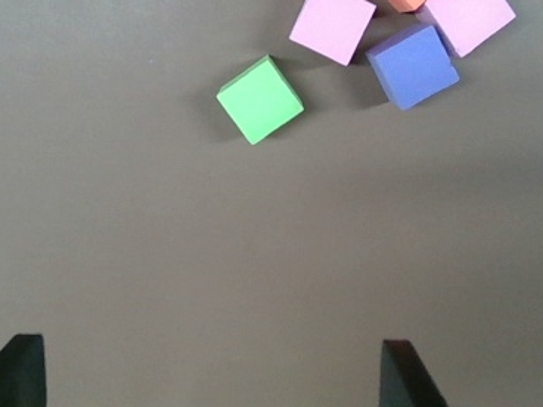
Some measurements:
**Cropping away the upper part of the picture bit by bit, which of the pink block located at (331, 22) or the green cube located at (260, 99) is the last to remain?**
the green cube

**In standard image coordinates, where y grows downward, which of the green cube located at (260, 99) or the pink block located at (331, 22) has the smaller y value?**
the pink block

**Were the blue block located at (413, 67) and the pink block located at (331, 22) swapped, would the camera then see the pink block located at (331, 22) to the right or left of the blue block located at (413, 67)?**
right

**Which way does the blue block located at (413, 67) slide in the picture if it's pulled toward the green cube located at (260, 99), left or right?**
left

